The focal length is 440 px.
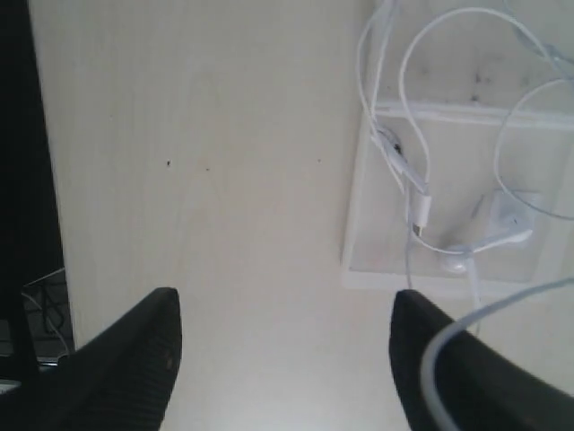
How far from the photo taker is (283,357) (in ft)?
0.859

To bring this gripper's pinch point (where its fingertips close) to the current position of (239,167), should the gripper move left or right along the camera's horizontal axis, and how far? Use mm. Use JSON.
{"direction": "left", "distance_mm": 23}

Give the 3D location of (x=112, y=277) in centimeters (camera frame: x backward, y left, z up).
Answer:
(-24.2, 9.4, -4.3)

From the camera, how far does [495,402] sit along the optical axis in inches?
2.71

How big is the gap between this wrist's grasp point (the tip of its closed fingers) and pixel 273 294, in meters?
0.130

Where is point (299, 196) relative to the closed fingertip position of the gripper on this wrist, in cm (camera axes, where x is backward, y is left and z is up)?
(-10.9, -0.8, 3.3)

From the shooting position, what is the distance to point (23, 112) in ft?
0.710

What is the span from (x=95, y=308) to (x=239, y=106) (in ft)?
0.457

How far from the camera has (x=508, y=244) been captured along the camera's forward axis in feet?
0.792

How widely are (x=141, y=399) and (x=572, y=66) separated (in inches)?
9.02

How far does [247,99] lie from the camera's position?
0.212m

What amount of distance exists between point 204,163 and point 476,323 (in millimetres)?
177

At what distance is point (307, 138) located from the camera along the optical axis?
21.9 cm

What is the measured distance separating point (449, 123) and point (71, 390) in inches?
7.78

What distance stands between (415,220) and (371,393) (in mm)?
116

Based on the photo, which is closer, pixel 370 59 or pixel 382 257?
pixel 370 59

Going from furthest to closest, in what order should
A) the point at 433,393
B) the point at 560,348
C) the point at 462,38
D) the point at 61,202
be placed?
the point at 560,348, the point at 61,202, the point at 462,38, the point at 433,393

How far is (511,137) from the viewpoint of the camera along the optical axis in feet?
0.726

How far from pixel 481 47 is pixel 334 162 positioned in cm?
8.5

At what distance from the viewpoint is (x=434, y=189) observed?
0.751 feet

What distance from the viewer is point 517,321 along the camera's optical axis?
25.7 cm

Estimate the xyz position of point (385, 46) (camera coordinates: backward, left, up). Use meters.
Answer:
(-0.205, -0.046, 0.070)

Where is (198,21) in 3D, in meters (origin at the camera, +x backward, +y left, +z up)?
(-0.200, 0.039, 0.080)

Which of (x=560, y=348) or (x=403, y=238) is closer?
(x=403, y=238)

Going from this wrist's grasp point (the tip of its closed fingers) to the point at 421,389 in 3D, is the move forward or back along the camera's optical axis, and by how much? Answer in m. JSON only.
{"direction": "back", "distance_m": 0.022}

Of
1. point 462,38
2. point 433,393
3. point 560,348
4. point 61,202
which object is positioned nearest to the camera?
point 433,393

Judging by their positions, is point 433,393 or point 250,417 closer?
point 433,393
